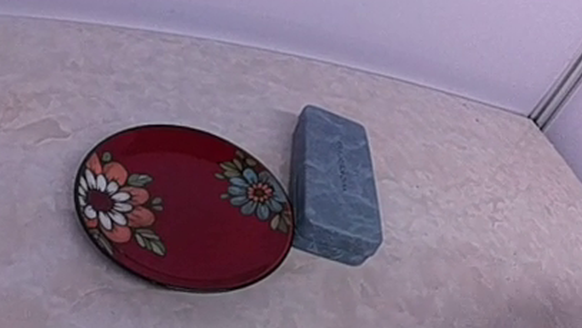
To pick up the red plate, how wide is it across, in m?

0.156 metres.

How far is the red plate at pixel (179, 206) away from the blue-grey rectangular case at pixel (335, 182), in m?

0.125 metres.

Give the depth of the red plate relative to the camera. Use m.

0.358 metres.

what depth is the blue-grey rectangular case at
Use m.

0.399 metres.

